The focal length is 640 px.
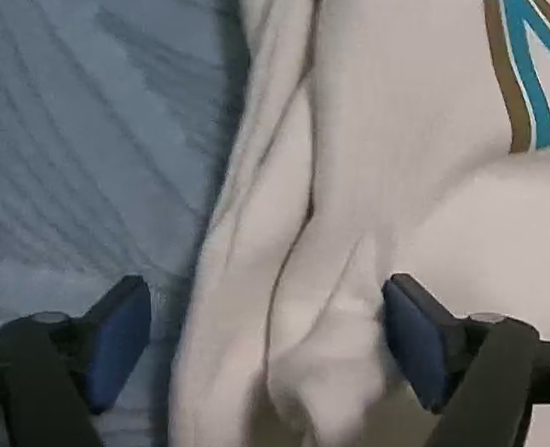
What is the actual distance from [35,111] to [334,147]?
7.5cm

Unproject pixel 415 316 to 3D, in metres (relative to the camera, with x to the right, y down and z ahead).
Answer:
(0.027, 0.019, 0.122)

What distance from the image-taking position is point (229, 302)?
5.50 inches

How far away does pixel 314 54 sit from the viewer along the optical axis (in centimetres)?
15.6

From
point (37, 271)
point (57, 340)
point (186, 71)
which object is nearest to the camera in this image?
point (57, 340)

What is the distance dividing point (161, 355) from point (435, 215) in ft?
0.268

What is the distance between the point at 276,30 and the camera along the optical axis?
15.6cm

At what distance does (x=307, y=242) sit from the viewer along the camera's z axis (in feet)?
0.485

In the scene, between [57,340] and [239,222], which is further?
[239,222]

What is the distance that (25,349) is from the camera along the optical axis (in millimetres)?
90

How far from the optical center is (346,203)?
15.0cm

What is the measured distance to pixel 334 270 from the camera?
0.150 meters

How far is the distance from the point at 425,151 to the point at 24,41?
0.362 ft

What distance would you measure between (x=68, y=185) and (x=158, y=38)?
0.051m

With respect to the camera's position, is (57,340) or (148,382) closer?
(57,340)

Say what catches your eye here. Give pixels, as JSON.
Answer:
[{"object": "white sweatshirt", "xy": [432, 111]}]

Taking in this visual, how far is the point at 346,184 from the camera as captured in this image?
14.9 cm

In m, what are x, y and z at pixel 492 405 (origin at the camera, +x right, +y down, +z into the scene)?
(0.028, 0.024, 0.077)
